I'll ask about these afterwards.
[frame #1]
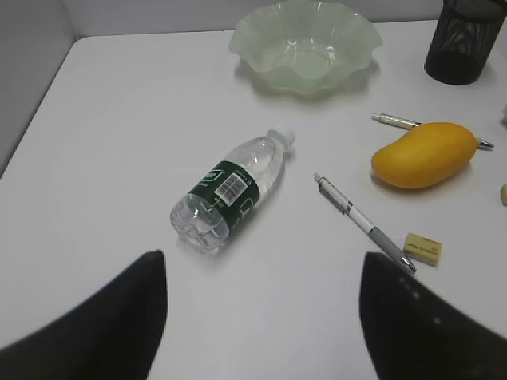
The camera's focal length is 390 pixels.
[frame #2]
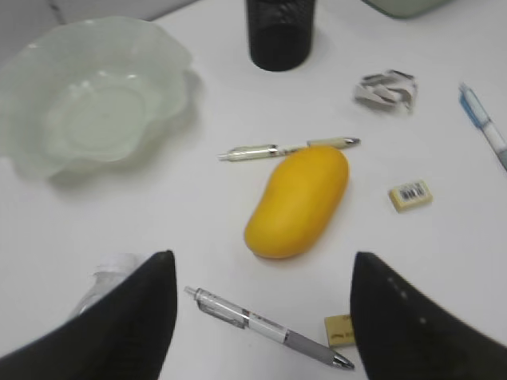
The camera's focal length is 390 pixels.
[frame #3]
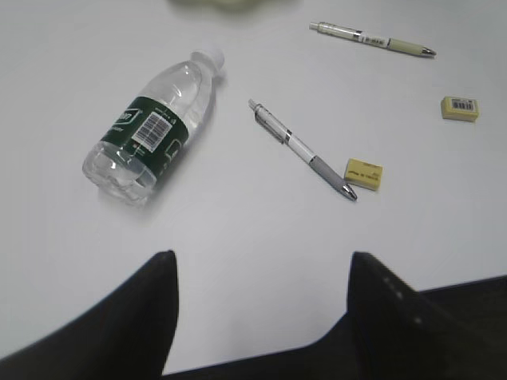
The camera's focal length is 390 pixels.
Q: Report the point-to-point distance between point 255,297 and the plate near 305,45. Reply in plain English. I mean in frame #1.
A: Roughly 17.2 inches.
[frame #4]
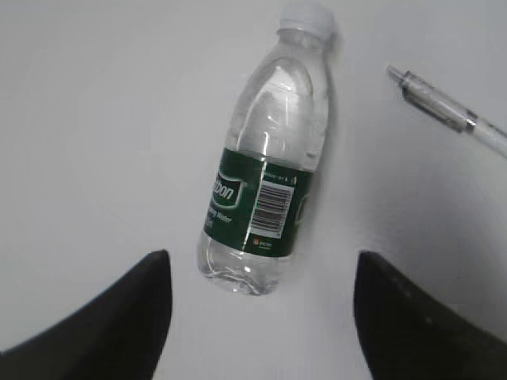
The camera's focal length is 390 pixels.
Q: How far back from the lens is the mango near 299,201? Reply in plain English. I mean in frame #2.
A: Somewhere near 12.8 inches.
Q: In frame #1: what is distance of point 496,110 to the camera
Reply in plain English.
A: Its depth is about 20.7 inches.
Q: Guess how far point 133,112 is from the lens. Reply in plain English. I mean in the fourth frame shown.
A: Looks like 12.3 inches.
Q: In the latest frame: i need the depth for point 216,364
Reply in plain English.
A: The depth is 12.0 inches.
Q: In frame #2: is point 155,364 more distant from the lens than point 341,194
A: No
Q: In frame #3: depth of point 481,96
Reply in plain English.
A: It's roughly 16.7 inches from the lens.
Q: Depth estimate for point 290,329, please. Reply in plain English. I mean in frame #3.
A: It's roughly 12.5 inches from the lens.
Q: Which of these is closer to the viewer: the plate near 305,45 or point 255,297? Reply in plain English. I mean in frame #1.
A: I'd say point 255,297.
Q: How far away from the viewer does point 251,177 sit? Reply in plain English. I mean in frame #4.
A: Looks like 9.0 inches.
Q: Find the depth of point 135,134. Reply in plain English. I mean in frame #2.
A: Point 135,134 sits about 16.4 inches away.
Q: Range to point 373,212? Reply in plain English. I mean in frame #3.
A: Depth: 14.3 inches.
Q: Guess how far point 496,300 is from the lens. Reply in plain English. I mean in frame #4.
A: The camera is 10.1 inches from point 496,300.
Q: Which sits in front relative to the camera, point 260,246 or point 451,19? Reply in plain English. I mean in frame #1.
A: Point 260,246 is the nearer one.
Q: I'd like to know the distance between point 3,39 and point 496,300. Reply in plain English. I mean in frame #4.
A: About 17.0 inches, straight-line.
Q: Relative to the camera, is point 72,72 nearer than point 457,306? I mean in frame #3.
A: No
